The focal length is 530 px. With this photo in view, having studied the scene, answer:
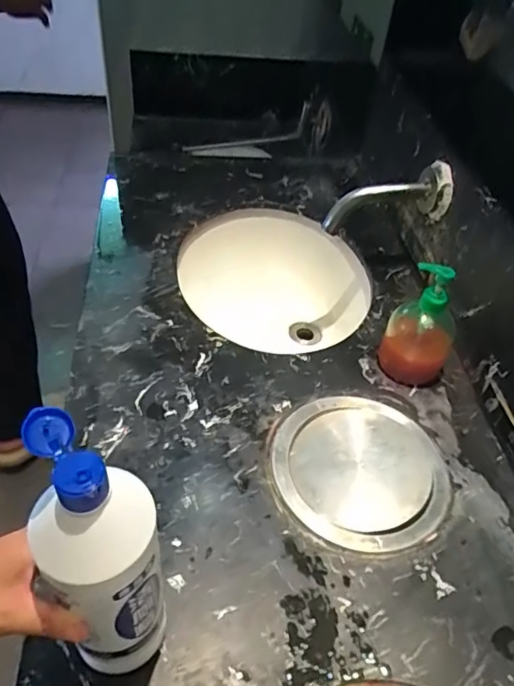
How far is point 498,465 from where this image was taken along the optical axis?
0.63 meters

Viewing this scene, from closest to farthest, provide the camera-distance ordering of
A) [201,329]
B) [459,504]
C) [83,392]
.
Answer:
[459,504] → [83,392] → [201,329]

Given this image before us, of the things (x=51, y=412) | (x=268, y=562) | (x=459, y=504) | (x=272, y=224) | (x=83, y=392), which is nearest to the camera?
(x=51, y=412)

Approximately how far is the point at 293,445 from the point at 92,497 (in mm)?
368

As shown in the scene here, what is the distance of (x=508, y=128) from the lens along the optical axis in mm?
984

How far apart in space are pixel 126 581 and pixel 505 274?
0.54 metres

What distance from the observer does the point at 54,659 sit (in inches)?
17.97

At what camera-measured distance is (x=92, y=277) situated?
31.66 inches

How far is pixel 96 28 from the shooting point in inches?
81.41

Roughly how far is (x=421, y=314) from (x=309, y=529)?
0.31 m

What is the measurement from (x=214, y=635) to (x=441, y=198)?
2.101ft

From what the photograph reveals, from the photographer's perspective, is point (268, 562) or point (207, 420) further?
point (207, 420)

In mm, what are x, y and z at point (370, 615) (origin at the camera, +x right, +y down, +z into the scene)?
(107, 257, 503)

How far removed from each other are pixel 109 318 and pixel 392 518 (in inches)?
17.74

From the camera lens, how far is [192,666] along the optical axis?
462 mm

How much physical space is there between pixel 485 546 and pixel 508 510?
0.192 feet

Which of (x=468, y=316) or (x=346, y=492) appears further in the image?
(x=468, y=316)

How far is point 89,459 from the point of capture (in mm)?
291

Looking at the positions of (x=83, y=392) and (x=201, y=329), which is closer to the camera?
(x=83, y=392)

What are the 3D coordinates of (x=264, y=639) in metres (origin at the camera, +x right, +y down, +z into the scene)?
(0.007, 0.267, 0.480)

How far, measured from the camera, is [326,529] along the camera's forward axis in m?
0.56

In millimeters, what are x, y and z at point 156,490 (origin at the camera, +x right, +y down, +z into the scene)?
(-109, 161, 578)

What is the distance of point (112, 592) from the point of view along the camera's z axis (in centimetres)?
31.9
